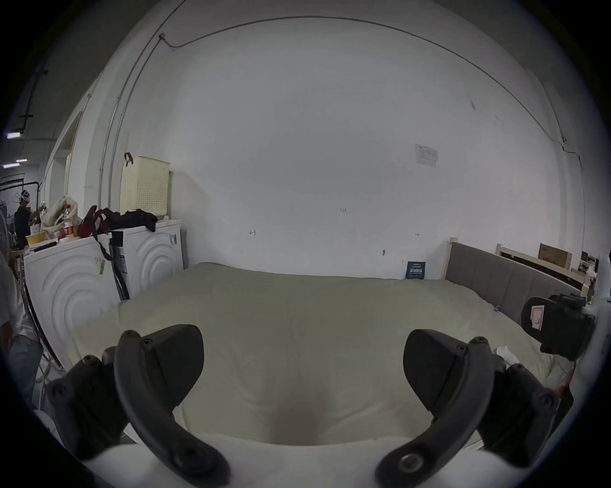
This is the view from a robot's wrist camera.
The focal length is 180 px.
Estimate the real-world distance between the spot at pixel [207, 186] and the spot at pixel [423, 255]. Roughly is fine.
Answer: 1.8 meters
Taking 2 meters as the threshold, is the spot at pixel [324, 231] beyond it from the camera?
Answer: no
what is distance of the spot at pixel [207, 186] to the camera
Roughly is fine.
Answer: 1.2 meters
How far does the camera sit from the spot at pixel [434, 119]? Roughly is fine.
Answer: 1.0 meters
What's the depth to the spot at pixel [423, 255]? Roughly is fine.
Answer: 1.2 meters
